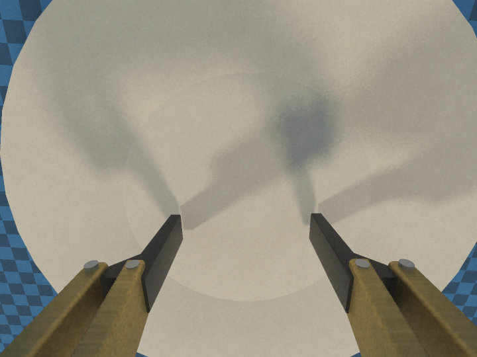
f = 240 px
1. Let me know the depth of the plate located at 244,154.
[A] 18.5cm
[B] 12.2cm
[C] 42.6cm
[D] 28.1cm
B
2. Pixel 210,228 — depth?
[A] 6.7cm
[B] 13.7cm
B
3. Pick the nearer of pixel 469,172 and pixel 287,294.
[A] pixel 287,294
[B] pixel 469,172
B
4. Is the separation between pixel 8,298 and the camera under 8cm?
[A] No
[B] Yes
A
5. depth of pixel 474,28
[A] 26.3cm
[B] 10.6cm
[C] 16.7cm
B
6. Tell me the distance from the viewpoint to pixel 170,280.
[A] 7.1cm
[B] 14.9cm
B
